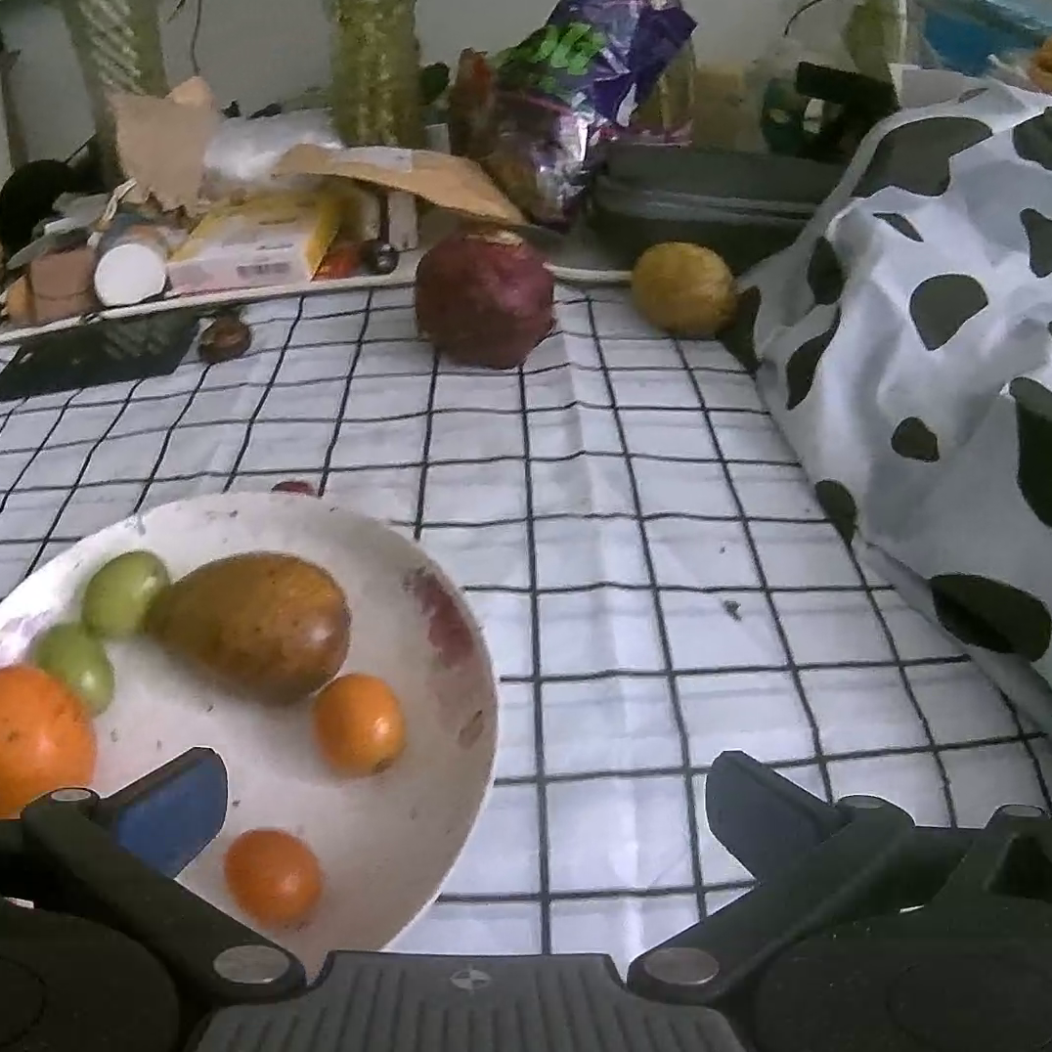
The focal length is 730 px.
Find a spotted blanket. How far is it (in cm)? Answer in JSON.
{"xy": [1002, 350], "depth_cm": 27.4}
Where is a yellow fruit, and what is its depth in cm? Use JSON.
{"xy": [681, 284], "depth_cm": 37.7}
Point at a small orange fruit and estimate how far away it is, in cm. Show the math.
Position in the image: (361, 729)
Edge pixels: (344, 676), (373, 772)
Span in the image = √((373 − 344)² + (772 − 676)²) = 100 px
Actual span ≈ 3.0 cm
Distance = focal length × actual span / span in the image = 730 × 3.0 / 100 = 21.9 cm
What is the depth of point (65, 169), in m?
0.767
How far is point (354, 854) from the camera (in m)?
0.202
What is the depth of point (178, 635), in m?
0.237
